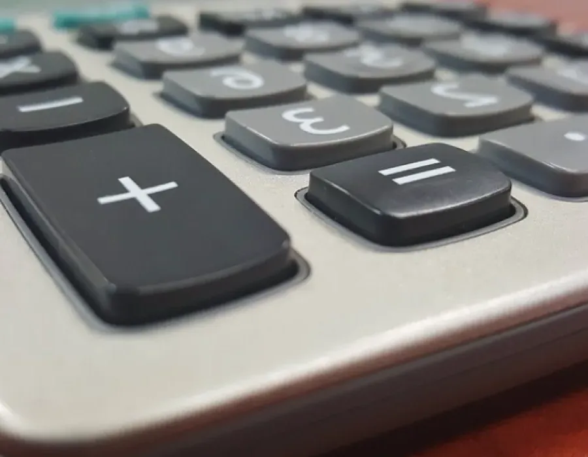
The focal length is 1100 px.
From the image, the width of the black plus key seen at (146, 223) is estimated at 1.2 cm.
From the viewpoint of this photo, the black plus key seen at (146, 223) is 6.9 cm away.
